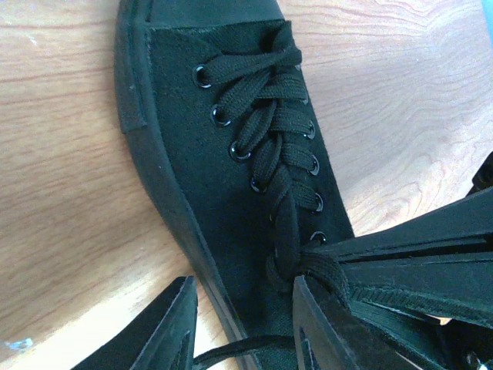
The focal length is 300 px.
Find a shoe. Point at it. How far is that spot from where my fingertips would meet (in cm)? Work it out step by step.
Where the fingertips would meet: pixel (245, 295), depth ≈ 9.5 cm
Shoe: pixel (218, 121), depth ≈ 12.3 cm
Ahead = object depth - fingertip depth = 12.3 - 9.5 = 2.8 cm
Right of the fingertips ≈ -1.1 cm
Down from the fingertips ≈ -6.1 cm
Distance = √(ahead² + right² + down²) = √(2.8² + (-1.1)² + (-6.1)²) = 6.8 cm
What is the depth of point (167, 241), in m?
0.14
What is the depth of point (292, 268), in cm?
10.5
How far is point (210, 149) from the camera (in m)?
0.12
